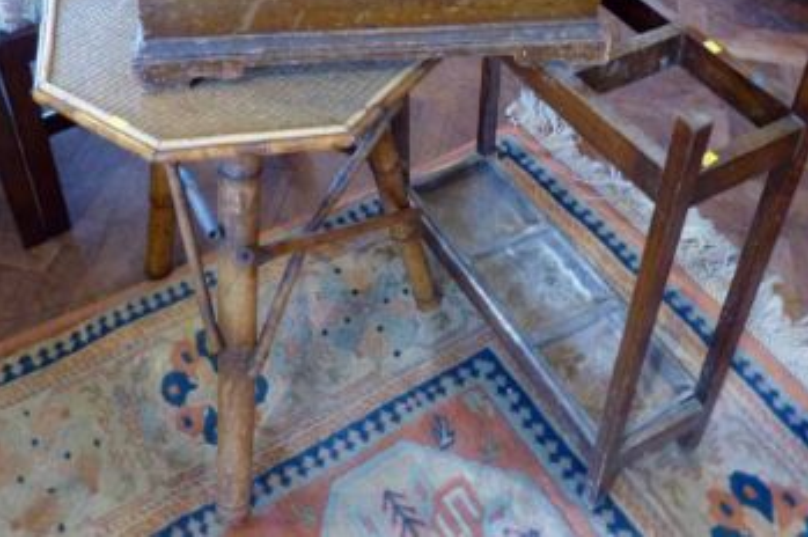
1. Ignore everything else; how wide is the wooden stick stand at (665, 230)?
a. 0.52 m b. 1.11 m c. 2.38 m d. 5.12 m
a
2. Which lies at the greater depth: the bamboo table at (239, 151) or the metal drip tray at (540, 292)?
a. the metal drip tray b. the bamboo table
a
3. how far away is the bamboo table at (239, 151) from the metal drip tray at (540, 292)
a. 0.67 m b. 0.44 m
a
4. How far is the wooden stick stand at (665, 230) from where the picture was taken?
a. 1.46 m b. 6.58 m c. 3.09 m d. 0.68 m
a
